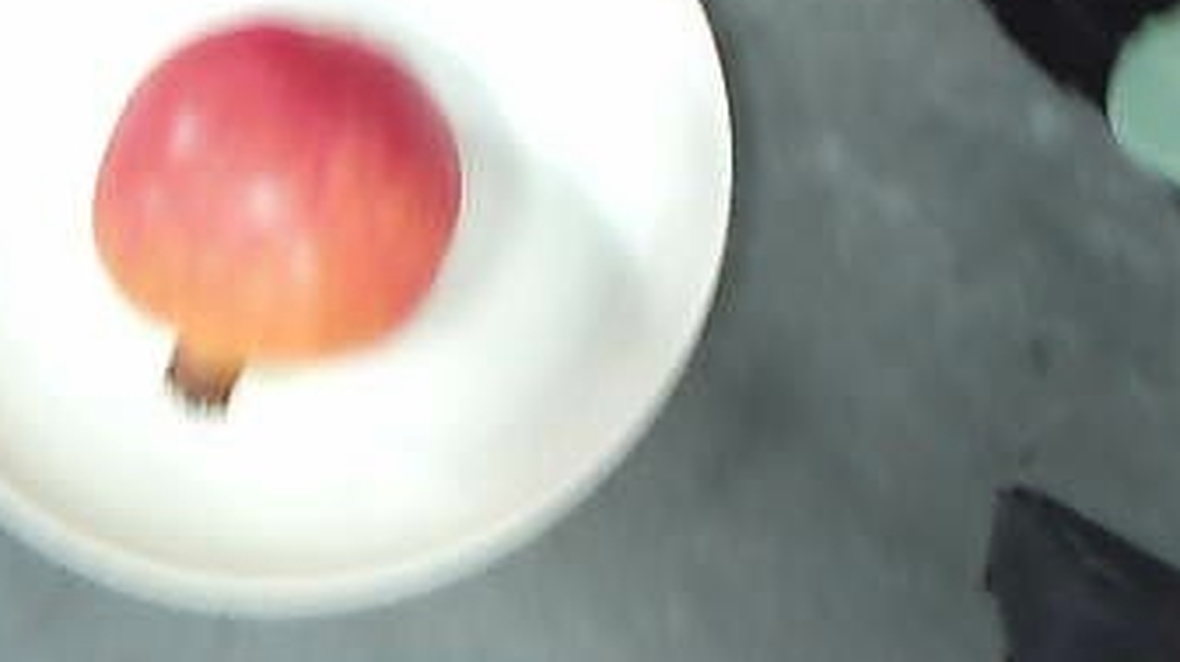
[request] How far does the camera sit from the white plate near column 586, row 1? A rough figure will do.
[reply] 38 centimetres
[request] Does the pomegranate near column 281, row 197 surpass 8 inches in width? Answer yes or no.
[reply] No
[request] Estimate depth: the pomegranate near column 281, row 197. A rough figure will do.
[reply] 31 centimetres
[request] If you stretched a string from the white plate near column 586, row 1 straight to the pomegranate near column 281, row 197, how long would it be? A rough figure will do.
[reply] 11 centimetres
